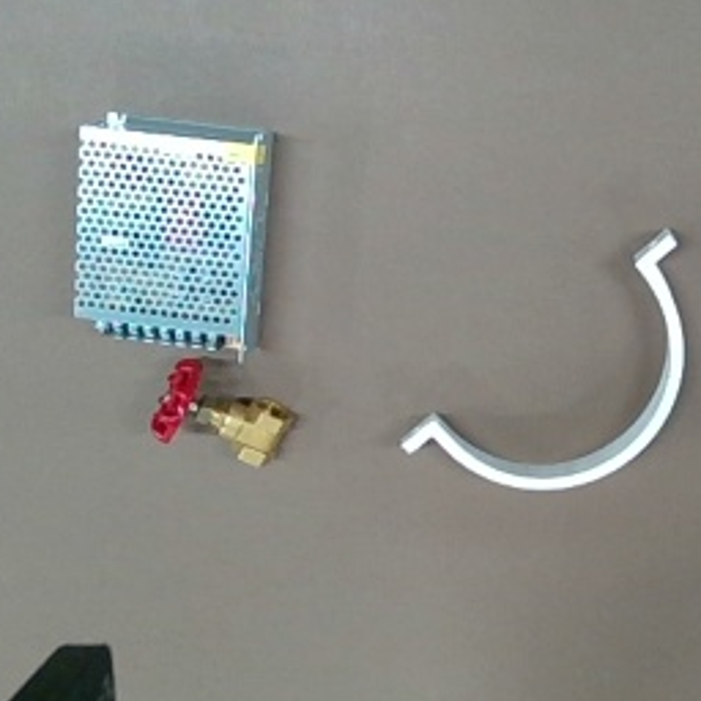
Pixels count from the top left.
Would a gripper entering from the left border of the photo reach the perforated metal box near [171, 193] sooner than one entering from the right border?
=> Yes.
Which direction, right or left, would you tug the perforated metal box near [171, 193] to get it nearer the middle of the image?
=> Right.
